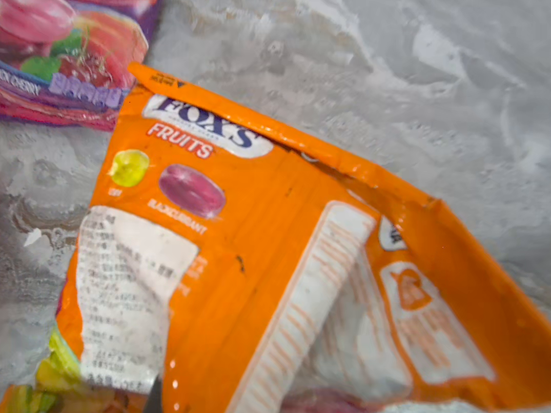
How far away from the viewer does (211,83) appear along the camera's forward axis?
0.202m

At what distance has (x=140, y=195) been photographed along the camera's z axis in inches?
3.99

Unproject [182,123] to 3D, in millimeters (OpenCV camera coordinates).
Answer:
(-33, -28, 117)

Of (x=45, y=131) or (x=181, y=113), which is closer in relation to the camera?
(x=181, y=113)

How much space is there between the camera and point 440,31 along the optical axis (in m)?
0.217

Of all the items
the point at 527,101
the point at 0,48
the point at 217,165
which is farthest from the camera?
the point at 527,101

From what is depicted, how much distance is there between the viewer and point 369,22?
0.215 metres

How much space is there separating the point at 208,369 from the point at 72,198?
0.520 feet

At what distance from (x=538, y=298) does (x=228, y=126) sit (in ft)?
0.560

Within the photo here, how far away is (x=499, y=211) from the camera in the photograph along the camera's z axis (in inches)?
7.97

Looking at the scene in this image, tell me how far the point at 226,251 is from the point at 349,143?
130 mm

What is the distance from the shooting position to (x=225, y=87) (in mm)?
202

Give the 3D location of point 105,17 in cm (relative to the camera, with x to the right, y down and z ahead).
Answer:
(-9.7, -10.1, 17.6)

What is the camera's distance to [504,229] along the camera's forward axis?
201 mm

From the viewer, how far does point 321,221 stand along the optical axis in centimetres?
10.3

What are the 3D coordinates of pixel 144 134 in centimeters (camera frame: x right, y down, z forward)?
(-4.6, -2.4, 11.3)

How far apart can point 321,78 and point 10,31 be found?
181 mm

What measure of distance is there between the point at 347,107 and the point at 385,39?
4.5 centimetres

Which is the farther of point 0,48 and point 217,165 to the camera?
point 0,48

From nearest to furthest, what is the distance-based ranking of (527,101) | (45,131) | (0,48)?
(0,48) < (45,131) < (527,101)

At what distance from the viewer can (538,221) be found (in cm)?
20.3

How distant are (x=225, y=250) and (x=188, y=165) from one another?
3.2 cm

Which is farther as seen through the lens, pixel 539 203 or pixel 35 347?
pixel 539 203
